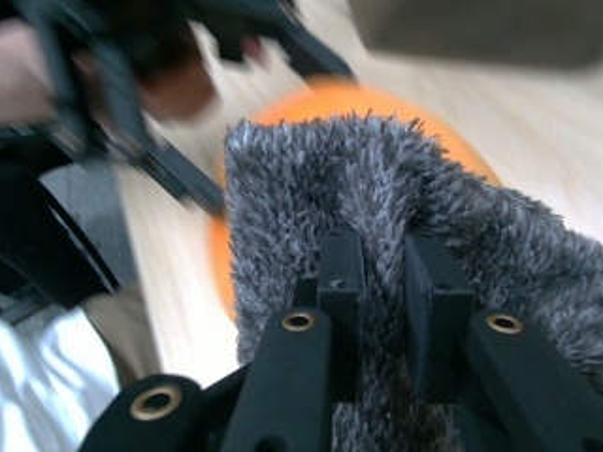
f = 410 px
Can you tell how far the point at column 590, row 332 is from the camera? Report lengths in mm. 89 mm
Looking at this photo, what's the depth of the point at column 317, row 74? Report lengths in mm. 192 mm
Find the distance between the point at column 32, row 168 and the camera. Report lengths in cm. 38.6 cm
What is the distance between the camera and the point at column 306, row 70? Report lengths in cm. 19.6 cm
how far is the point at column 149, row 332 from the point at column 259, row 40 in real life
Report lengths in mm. 269 mm
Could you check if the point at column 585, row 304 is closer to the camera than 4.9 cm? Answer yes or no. No
